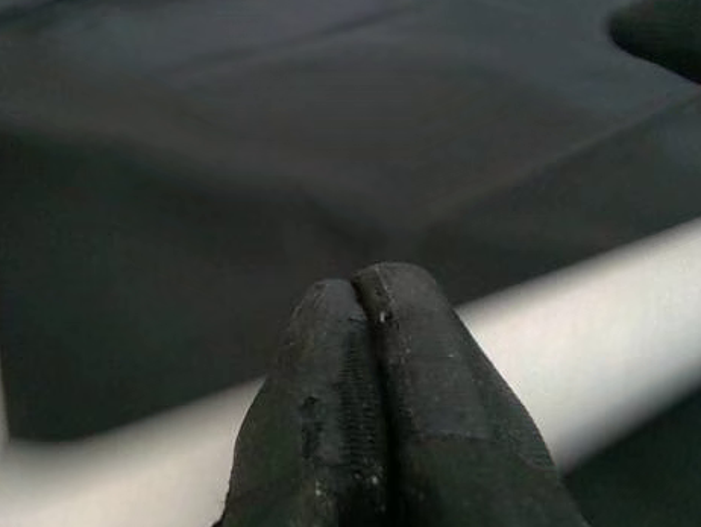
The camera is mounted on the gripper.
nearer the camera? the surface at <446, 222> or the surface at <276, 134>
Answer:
The surface at <446, 222>.
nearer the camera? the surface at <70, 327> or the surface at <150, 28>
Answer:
The surface at <70, 327>.
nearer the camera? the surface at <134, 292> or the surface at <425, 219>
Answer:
The surface at <134, 292>.
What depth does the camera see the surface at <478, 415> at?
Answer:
63 mm.
